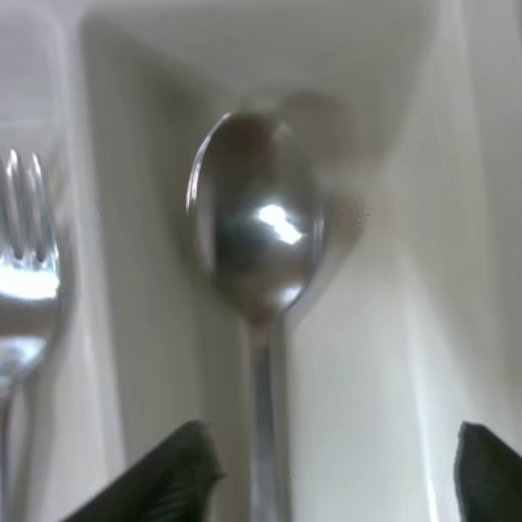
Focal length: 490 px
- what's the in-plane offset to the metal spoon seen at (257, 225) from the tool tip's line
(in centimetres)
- 2.4 centimetres to the left and 1.8 centimetres up
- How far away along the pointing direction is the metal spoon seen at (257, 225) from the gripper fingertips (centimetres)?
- 7.6 centimetres
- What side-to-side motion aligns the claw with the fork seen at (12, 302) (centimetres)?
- 10.6 centimetres to the left
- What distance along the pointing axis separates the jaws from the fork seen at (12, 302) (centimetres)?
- 6.8 centimetres
